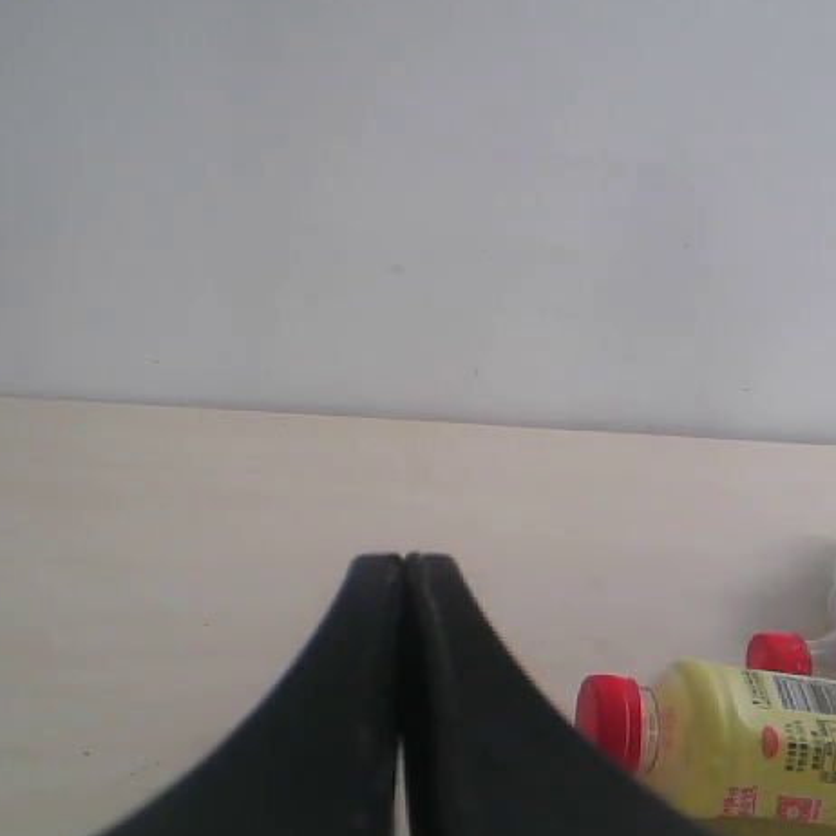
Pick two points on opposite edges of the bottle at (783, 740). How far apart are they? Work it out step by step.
Physical size: about 5.4 cm
Edges: (775, 819), (790, 675)
Size in pixels = sqrt((790 - 775)^2 + (819 - 675)^2) = 145 px
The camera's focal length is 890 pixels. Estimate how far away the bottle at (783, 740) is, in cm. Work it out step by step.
Depth = focal length * physical size / size in pixels = 890 * 5.4 / 145 = 33.1 cm
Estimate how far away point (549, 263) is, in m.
0.671
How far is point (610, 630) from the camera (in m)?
0.481
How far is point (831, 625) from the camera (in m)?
0.504
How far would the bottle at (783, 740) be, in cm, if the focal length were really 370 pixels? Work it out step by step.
Depth = focal length * physical size / size in pixels = 370 * 5.4 / 145 = 13.8 cm
